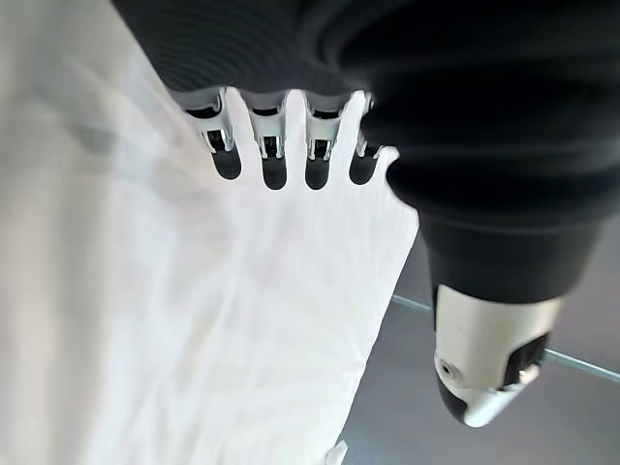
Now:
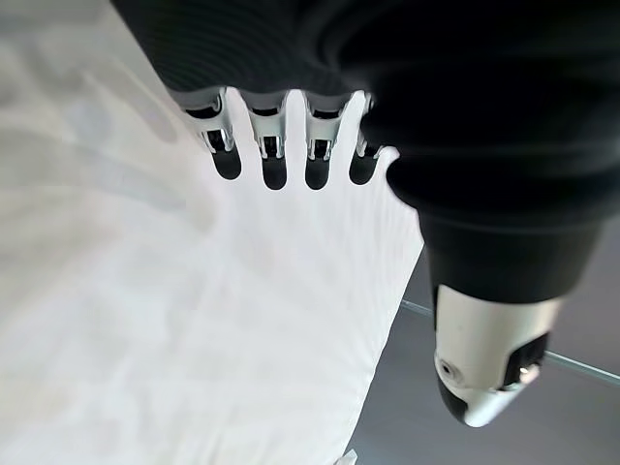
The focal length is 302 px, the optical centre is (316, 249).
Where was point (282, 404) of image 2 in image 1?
[280, 403]
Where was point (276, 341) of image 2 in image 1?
[277, 345]
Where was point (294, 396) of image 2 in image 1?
[292, 395]
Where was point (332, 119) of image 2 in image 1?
on the gripper
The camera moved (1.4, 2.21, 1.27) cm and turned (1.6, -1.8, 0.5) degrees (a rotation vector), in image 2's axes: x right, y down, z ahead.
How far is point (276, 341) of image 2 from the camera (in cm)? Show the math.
Match in image 1: (277, 345)
Lens distortion: small
With the camera's turn undone = (277, 345) rotated by (-1.6, 1.8, -0.5) degrees = (287, 354)
Parallax in y = 354 - 341 = 13 px
Pixels from centre = 354 - 249 = 105 px
Depth = (focal length * move down - pixels from centre * move ahead) / parallax = (302 * 2.21 - 105 * 1.27) / 13 = (667.42 - 133.35) / 13 = 534.07 / 13 = 41.1 cm
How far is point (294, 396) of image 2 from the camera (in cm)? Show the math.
Match in image 1: (292, 395)
Lens distortion: small
With the camera's turn undone = (292, 395) rotated by (-1.6, 1.8, -0.5) degrees = (303, 405)
Parallax in x = 303 - 294 = 9 px, too small to triangulate
Estimated depth: about 53.4 cm
